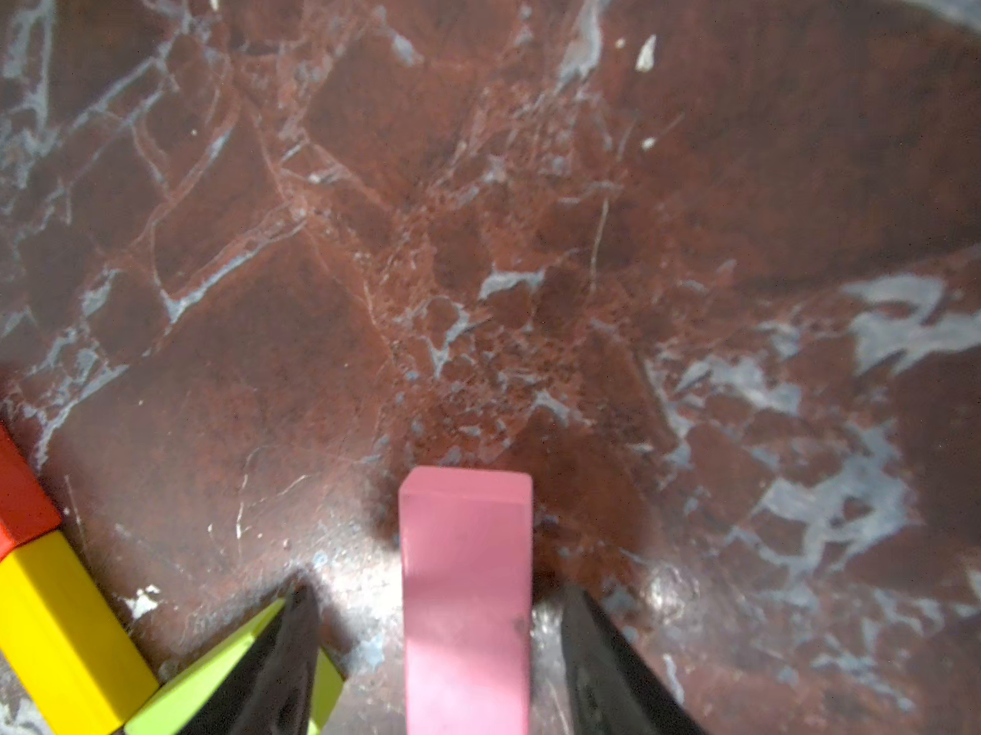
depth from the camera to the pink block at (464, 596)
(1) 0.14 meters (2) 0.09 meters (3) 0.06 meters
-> (2)
